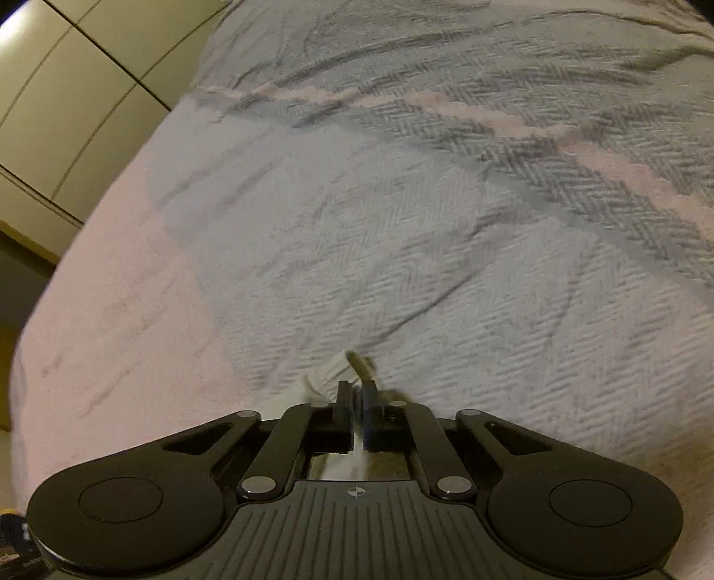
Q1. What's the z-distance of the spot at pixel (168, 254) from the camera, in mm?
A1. I'd estimate 350 millimetres.

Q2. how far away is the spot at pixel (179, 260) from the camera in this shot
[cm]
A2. 33.0 centimetres, roughly.

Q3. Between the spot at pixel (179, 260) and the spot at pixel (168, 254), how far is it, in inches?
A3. It comes to 1.5 inches.

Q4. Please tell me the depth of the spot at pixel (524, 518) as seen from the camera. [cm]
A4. It's 4.3 centimetres away.

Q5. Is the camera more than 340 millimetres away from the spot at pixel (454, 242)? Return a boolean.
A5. False

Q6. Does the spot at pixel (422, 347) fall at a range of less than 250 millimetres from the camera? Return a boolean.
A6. True

